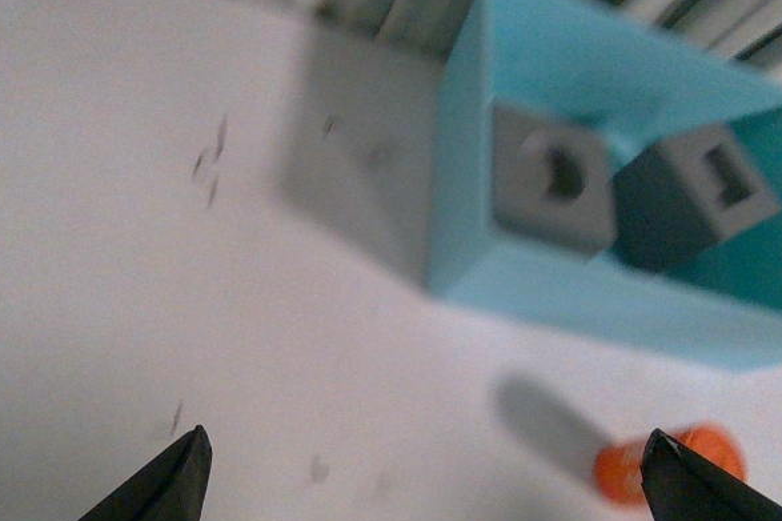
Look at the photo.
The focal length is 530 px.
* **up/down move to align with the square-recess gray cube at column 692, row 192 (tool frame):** down by 4.4 centimeters
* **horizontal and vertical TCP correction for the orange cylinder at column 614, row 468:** right by 16.5 centimeters, down by 20.4 centimeters
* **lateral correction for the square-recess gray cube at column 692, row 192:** right by 23.7 centimeters
